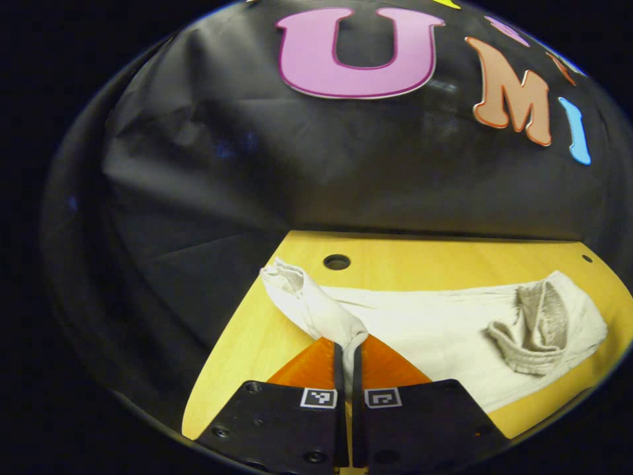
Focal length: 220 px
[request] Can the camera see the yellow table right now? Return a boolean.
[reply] true
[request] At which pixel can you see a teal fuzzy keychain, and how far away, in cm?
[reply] I'd need a view that shows the teal fuzzy keychain, and this one doesn't.
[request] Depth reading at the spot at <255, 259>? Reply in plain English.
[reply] About 56.4cm.
